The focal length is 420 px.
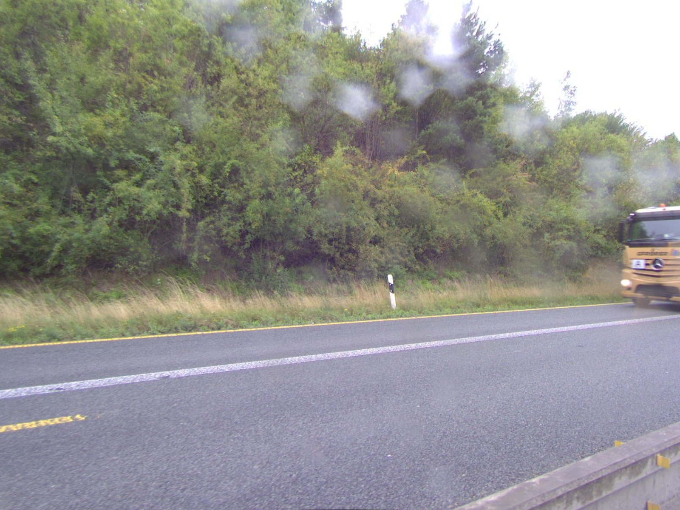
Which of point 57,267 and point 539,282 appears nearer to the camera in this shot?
point 57,267

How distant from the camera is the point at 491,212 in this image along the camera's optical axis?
815 inches

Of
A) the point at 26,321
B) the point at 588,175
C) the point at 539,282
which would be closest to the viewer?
the point at 26,321

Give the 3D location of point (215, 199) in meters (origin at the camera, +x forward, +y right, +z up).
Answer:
(13.14, -3.86, 1.68)

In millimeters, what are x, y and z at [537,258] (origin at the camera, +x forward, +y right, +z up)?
(19529, 9336, -153)

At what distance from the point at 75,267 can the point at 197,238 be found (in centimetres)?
300

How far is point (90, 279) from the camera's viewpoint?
10.5 meters

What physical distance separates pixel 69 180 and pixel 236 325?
6921mm

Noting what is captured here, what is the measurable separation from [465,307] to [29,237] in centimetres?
1120

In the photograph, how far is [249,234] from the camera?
11.8 meters

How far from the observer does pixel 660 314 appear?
11.3m

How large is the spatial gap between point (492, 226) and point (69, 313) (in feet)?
47.8

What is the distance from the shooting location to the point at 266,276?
1212 centimetres

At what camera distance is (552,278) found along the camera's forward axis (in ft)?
59.0

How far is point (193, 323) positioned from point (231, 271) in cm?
404

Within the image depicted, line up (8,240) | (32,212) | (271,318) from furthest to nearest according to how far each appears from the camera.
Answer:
(32,212), (8,240), (271,318)

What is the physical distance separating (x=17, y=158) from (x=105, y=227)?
14.0 ft

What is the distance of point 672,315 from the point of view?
11145 millimetres

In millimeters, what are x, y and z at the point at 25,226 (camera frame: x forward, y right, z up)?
(10121, -7469, 657)

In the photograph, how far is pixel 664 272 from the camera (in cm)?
1392

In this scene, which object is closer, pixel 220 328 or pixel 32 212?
pixel 220 328

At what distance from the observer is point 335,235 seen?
44.2 feet

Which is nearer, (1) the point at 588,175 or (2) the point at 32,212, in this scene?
(2) the point at 32,212
